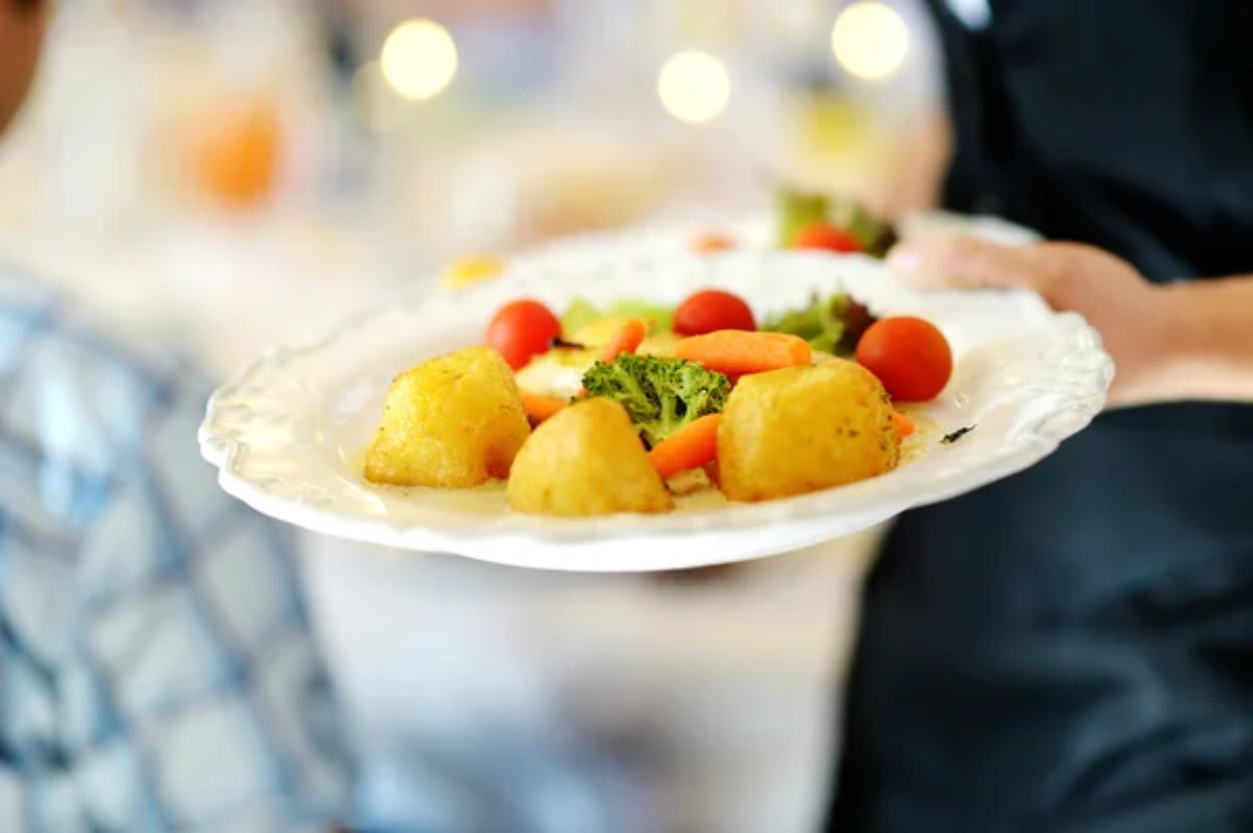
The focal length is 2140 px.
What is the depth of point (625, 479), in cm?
60.4
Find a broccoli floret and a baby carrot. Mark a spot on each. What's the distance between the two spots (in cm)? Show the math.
Broccoli floret: pixel (658, 391), depth ~ 64.3 cm
Baby carrot: pixel (744, 351), depth ~ 66.7 cm
Difference in the image plane ~ 3.0 cm
Depth difference = 66.7 - 64.3 = 2.4 cm
Distance = sqrt(difference in the image plane**2 + depth difference**2) = sqrt(3.0**2 + 2.4**2) = 3.8 cm
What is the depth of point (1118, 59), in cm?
97.4
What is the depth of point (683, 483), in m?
0.634
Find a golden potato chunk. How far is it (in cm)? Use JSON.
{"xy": [805, 431], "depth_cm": 61.1}
